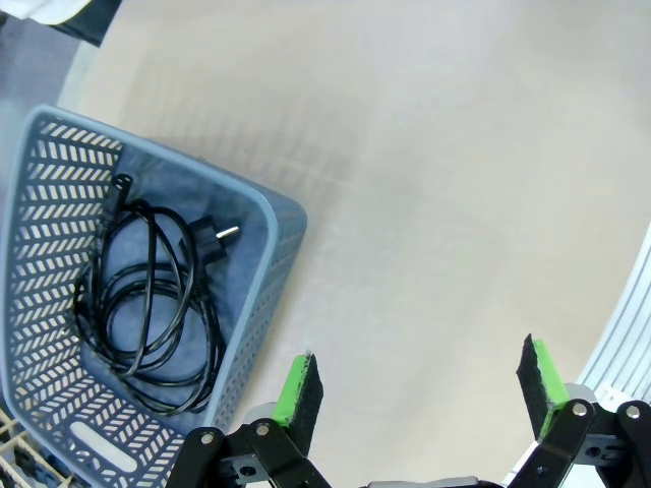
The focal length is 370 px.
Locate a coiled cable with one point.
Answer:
[148,305]

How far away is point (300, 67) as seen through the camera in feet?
0.945

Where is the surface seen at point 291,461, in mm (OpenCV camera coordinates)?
(-8, 51, 78)

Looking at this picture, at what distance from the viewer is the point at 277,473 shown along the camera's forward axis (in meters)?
0.075

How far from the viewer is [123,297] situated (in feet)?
1.077

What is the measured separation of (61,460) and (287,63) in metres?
0.424

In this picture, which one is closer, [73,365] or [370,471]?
[370,471]

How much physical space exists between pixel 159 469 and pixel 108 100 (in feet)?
1.247

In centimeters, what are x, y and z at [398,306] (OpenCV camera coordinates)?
(6.0, 4.7, 30.0)

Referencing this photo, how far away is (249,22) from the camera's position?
11.36 inches

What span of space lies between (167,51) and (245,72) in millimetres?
94

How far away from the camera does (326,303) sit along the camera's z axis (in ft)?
1.014

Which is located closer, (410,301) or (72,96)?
(410,301)

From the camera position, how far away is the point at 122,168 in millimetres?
318

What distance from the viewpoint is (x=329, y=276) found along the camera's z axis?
0.306 m

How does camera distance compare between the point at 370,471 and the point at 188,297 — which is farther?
the point at 370,471

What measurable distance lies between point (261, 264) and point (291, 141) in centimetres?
15.1

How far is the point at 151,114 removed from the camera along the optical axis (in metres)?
0.313
